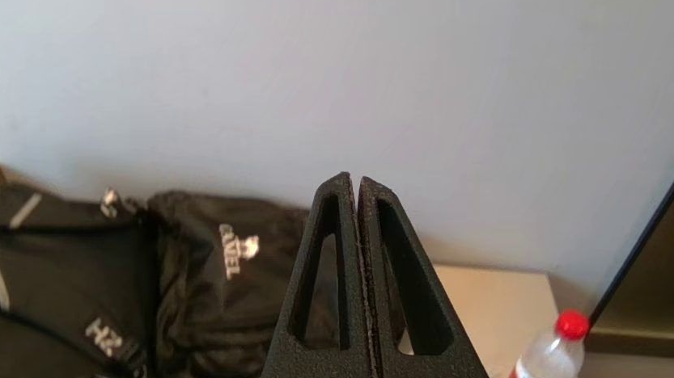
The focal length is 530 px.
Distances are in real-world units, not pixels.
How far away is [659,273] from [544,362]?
0.448 m

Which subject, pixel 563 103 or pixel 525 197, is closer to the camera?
pixel 563 103

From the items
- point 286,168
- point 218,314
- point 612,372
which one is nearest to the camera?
point 218,314

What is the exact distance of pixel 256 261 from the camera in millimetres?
733

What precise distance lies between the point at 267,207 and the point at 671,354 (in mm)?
841

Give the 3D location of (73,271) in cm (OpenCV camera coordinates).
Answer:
(-31.6, 9.9, 61.1)

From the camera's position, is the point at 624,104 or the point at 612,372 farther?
the point at 612,372

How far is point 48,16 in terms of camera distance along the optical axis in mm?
658

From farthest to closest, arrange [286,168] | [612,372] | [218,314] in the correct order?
[612,372] → [286,168] → [218,314]

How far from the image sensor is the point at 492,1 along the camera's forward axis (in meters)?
0.621

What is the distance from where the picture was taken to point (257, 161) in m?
0.793

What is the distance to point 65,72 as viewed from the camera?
710mm

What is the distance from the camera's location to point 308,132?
75.5 centimetres

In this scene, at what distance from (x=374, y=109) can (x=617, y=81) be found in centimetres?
30.5

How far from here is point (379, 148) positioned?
30.16 inches

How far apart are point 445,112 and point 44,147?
1.983ft

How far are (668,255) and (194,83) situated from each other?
805 millimetres

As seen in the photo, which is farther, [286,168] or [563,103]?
[286,168]

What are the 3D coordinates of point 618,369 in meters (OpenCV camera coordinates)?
(0.580, 0.375, 1.098)

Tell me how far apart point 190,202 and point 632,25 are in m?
0.624

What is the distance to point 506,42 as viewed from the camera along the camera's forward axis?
652 mm

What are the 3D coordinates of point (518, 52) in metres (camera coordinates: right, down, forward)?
(0.220, -0.166, 0.661)

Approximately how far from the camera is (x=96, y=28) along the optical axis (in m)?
0.667
